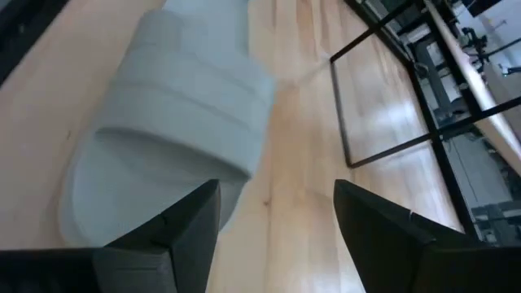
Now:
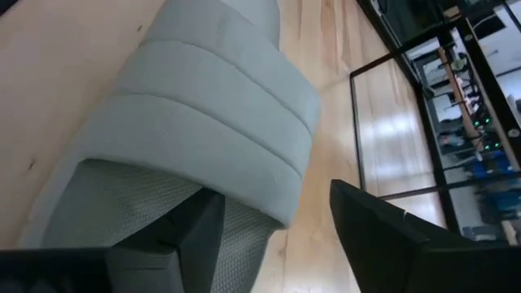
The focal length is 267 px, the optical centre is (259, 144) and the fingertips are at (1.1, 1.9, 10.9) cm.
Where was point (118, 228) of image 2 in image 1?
[126, 182]
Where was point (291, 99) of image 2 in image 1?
[246, 79]
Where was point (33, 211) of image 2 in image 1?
[69, 169]
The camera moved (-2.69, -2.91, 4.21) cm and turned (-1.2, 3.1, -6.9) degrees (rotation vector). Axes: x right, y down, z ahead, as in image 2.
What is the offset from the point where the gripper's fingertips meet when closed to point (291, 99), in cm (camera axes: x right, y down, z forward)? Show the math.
Same point in image 1: (246, 79)
Lens distortion: small
With the camera's turn undone = (246, 79) rotated by (1.2, -3.1, 6.9) degrees = (240, 71)
Shift in x = 240 - 291 = -51 px
Pixels from centre = 240 - 259 = -19 px
Depth = (focal length × move right - pixels from centre × move ahead) / shift = (267 × (-2.69) - (-19) × 4.21) / (-51) = (-718.23 - (-79.99)) / (-51) = -638.24 / (-51) = 12.5 cm
Right of the camera = (x - centre x) × depth / focal length = (291 - 259) × 12.5 / 267 = 1.5 cm
Down from the camera = (y - centre y) × depth / focal length = (99 - 144) × 12.5 / 267 = -2.1 cm
From the fingertips = (right, down, depth) - fingertips = (1.5, -2.1, 12.5) - (1.1, 1.9, 10.9) = (0.4, -4.0, 1.6) cm
Between the fingers? no
